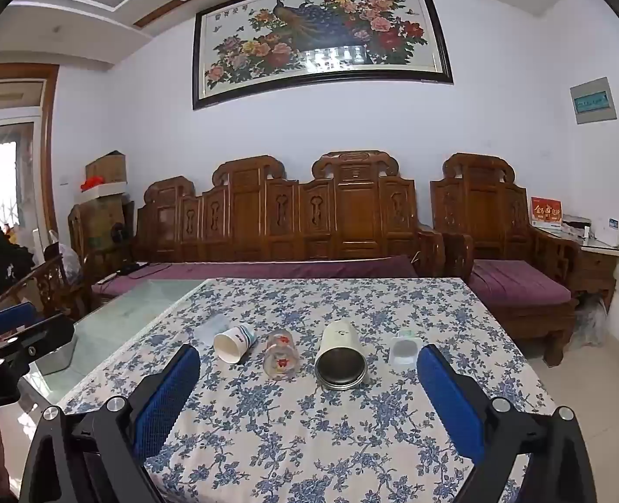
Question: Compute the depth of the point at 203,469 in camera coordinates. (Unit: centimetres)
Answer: 26.0 cm

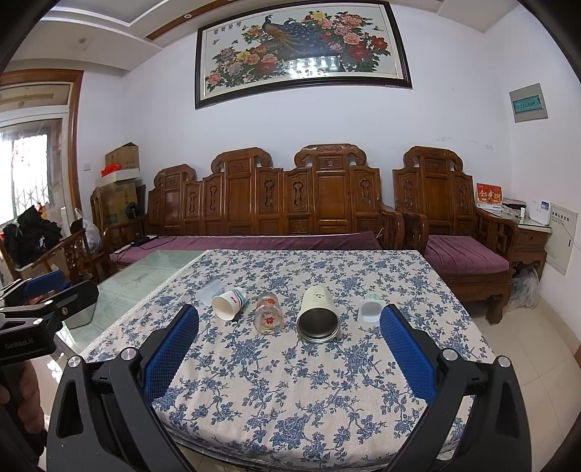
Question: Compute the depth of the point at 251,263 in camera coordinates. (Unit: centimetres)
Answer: 89.0 cm

